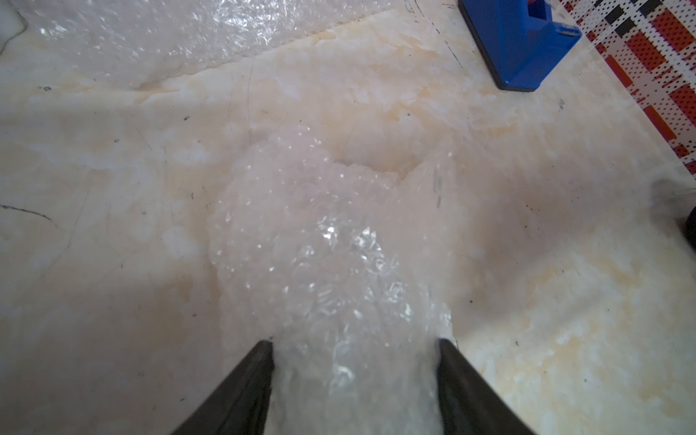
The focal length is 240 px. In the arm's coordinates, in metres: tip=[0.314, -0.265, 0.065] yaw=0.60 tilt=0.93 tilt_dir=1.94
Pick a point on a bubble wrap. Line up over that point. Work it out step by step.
Bubble wrap: at (131, 42)
Spot straight below the gripper: (323, 346)
Offset right in the image ≈ -0.121 m
Offset up in the image ≈ 0.141 m
Image right, in the arm's axes = (cos(yaw), sin(yaw)) = (cos(0.60), sin(0.60)) = (0.825, 0.565)
Image up, in the arm's axes = (-sin(yaw), cos(yaw)) = (-0.565, 0.825)
Move = offset right × image right + offset up × image up = -0.121 × (0.825, 0.565) + 0.141 × (-0.565, 0.825) = (-0.179, 0.048) m
New position = tip + move = (0.314, -0.265) + (-0.179, 0.048) = (0.135, -0.217) m
Length of the move = √((-0.179)² + 0.048²) = 0.185 m
Lined up to begin with (within 0.02 m)? 0.185 ≥ 0.02, so no
